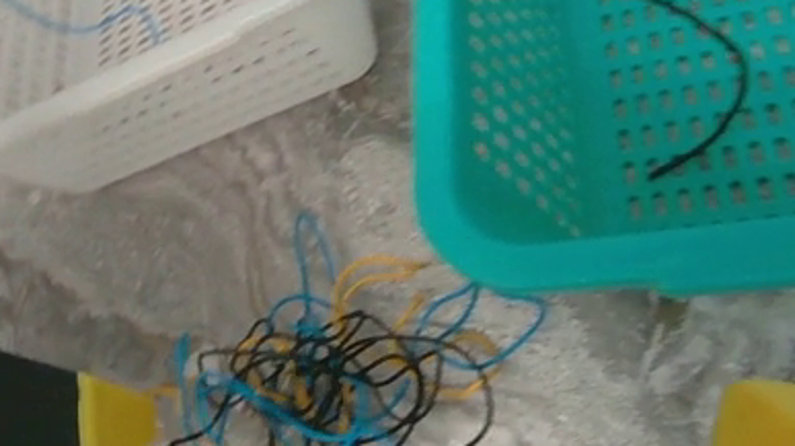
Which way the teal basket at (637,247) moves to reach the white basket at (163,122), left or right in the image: left.
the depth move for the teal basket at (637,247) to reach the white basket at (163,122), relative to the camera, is farther
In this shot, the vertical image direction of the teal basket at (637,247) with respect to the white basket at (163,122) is down.
